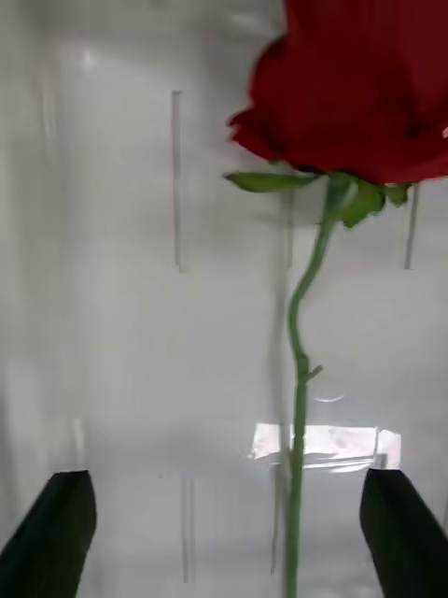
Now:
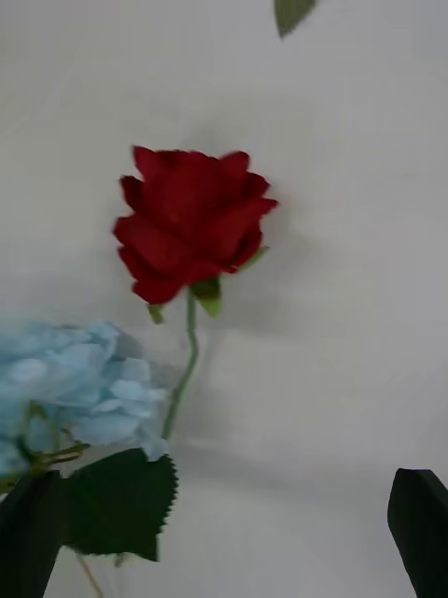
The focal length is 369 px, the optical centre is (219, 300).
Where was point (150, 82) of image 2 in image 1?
out of view
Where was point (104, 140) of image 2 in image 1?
out of view
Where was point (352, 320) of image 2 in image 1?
out of view
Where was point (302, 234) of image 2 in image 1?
out of view
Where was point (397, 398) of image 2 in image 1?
out of view
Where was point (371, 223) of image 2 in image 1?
out of view
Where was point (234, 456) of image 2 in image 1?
out of view
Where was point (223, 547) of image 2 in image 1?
out of view
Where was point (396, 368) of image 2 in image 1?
out of view
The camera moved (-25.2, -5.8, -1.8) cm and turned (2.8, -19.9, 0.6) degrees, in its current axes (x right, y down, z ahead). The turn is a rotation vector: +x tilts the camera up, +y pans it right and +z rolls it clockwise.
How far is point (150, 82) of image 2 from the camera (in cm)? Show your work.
Same point in image 1: out of view, so can't triangulate
Depth by eye: about 22.3 cm
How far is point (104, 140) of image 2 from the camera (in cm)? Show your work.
Same point in image 1: out of view, so can't triangulate
Depth by eye: about 23.5 cm
